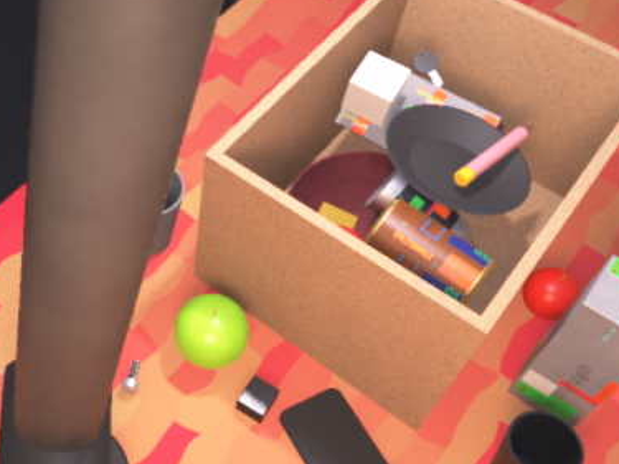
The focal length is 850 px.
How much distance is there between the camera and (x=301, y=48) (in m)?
1.234

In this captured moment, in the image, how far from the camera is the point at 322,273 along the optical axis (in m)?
0.831

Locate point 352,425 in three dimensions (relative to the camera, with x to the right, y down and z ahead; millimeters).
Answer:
(43, 202, 909)

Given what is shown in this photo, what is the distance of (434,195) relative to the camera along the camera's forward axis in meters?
0.910

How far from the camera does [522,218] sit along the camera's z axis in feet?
3.646

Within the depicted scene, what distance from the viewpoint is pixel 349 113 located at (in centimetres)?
103.5

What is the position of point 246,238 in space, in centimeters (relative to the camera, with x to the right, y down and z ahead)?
(-6.4, 0.7, 86.9)

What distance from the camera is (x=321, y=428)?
90.0 cm

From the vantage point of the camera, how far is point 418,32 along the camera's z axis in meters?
1.091

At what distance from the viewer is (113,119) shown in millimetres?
341

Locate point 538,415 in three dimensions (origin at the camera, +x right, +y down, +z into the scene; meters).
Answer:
(0.217, 0.178, 0.874)

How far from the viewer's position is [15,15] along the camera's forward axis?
219.8 centimetres
